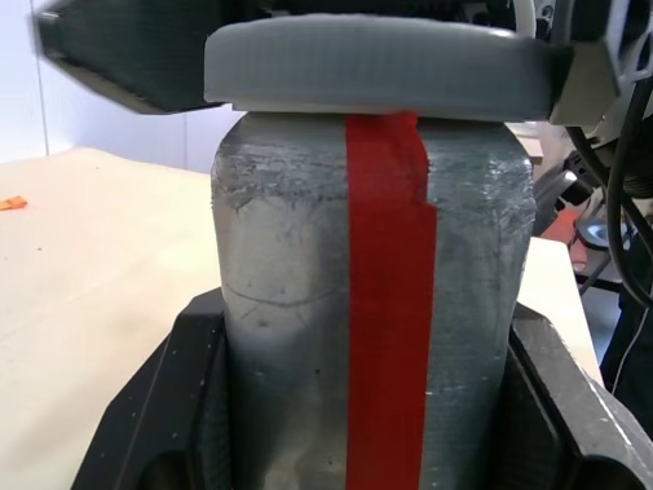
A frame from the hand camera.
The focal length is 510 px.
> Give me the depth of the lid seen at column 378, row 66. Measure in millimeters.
60 millimeters
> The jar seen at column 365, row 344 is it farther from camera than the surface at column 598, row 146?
no
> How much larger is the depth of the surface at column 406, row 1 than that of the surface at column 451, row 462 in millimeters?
37 millimeters
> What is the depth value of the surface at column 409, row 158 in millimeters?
61 millimeters
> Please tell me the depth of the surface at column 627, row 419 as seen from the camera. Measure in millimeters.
60 millimeters
